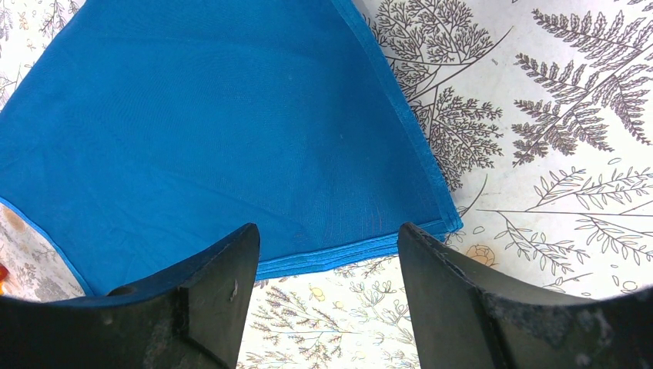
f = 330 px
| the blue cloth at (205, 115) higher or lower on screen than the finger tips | higher |
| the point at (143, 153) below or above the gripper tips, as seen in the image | above |
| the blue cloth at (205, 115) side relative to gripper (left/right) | left |
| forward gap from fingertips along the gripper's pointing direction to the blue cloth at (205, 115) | 110 mm |
